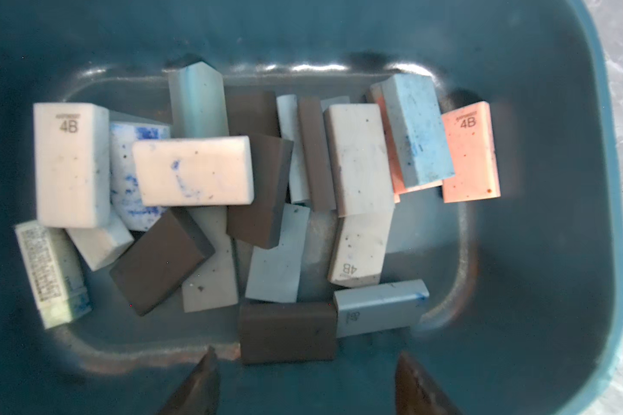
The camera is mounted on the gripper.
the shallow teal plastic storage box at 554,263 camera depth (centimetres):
12.0
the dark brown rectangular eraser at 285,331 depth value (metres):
0.132
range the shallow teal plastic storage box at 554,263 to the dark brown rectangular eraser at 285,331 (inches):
4.6
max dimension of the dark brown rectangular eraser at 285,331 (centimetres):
4.4
